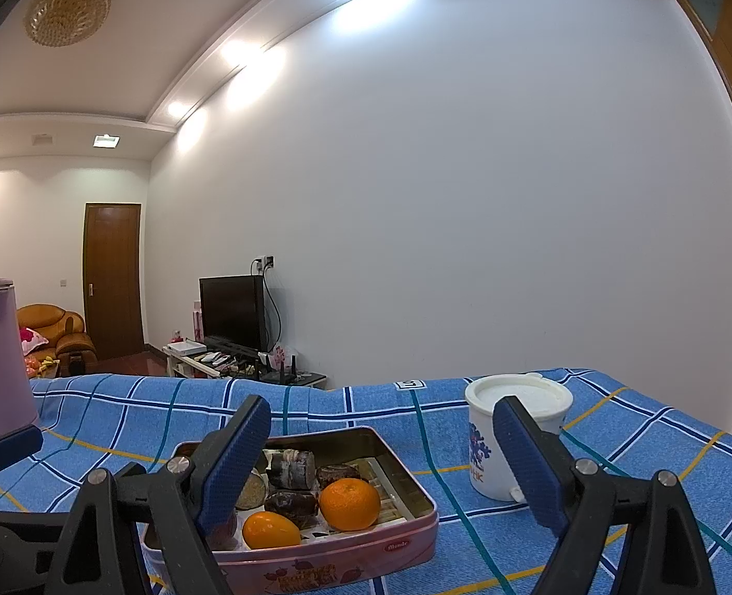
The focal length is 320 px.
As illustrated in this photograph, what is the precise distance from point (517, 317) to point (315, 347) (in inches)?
41.56

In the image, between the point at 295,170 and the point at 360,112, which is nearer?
the point at 360,112

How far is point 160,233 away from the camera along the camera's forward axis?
3199mm

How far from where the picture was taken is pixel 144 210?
3674 mm

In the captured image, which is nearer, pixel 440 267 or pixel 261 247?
pixel 440 267

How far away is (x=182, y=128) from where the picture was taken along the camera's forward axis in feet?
9.629

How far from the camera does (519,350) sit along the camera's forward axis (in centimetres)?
108.7

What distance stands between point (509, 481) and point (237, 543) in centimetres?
23.1

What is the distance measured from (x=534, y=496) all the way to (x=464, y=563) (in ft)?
0.493

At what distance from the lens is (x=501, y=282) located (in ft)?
3.681

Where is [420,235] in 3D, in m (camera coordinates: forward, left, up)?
(1.316, -0.230, 0.260)

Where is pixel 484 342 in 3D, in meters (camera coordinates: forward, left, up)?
(1.172, -0.459, -0.172)

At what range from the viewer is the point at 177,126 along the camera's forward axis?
3.003 metres

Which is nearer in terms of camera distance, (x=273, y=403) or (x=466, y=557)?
(x=466, y=557)

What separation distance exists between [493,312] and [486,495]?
0.992 meters

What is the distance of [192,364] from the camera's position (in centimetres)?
185.3

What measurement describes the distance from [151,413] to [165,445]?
0.054 metres

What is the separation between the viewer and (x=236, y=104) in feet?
7.191

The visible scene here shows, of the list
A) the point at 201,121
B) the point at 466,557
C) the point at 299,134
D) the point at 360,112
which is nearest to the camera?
the point at 466,557

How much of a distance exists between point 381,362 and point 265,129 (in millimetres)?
1737

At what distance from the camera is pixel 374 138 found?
56.03 inches

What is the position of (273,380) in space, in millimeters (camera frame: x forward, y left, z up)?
(1471, 455, -401)

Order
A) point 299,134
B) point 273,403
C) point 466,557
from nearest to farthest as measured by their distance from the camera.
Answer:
point 466,557, point 273,403, point 299,134
